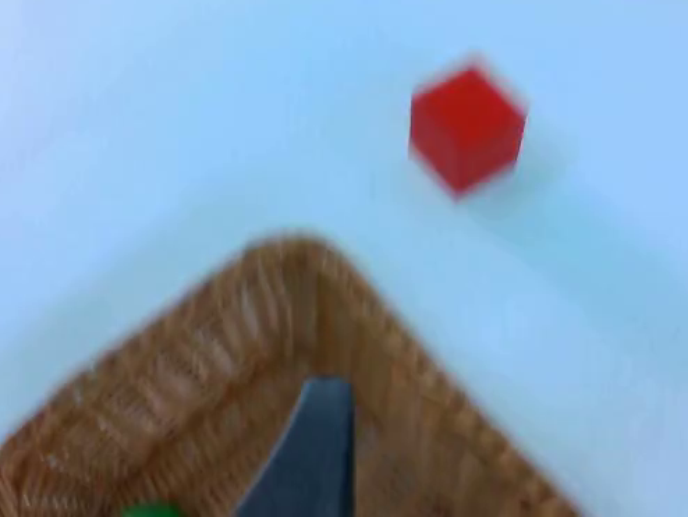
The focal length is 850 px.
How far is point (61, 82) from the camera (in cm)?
56.4
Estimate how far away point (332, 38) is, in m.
0.58
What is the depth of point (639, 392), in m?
0.44
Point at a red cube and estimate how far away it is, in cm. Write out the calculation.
Location: (467, 124)
Edge pixels: (430, 83), (503, 172)
Span in pixels = sqrt((503 - 430)**2 + (172 - 83)**2) = 115 px
Actual span ~ 7.0 cm
Distance from the camera = focal length * actual span / span in pixels = 850 * 7.0 / 115 = 51.7 cm
